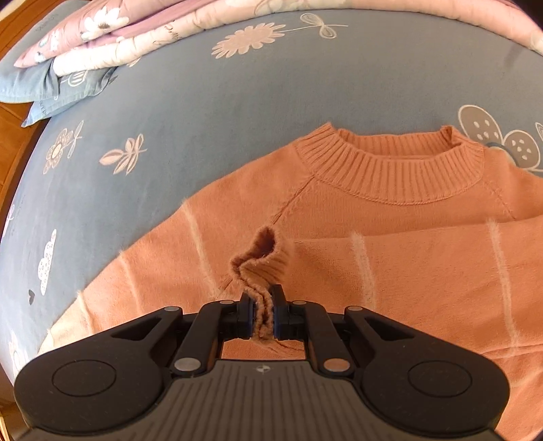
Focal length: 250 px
point (341, 189) vs point (295, 132) farther = point (295, 132)
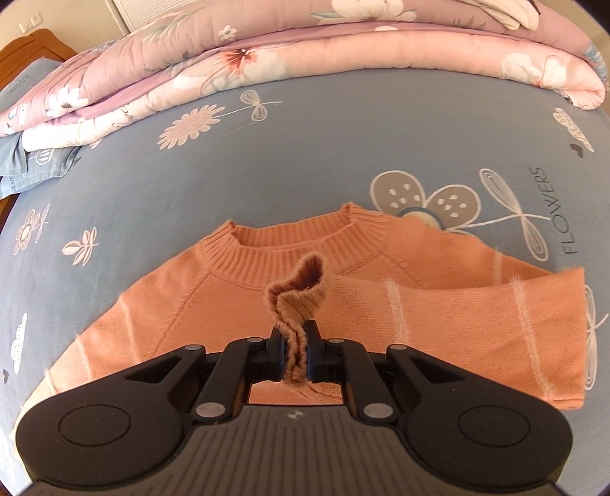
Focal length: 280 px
point (291, 70) vs point (364, 388) farther = point (291, 70)
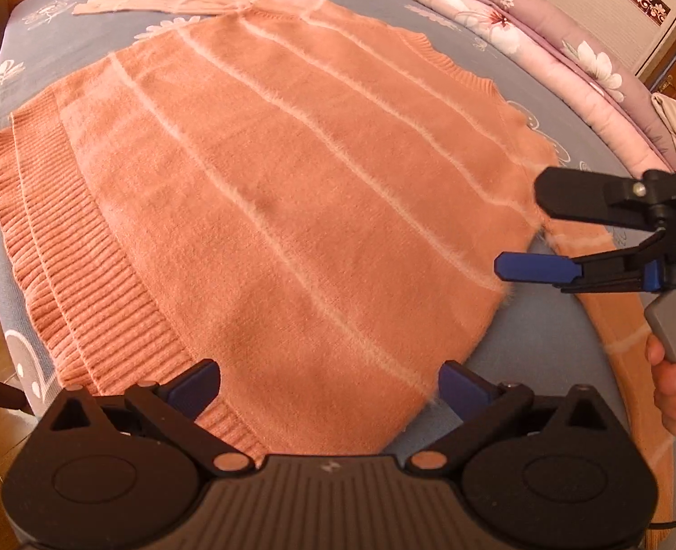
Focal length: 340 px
point (283, 144) vs point (460, 380) farther = point (283, 144)
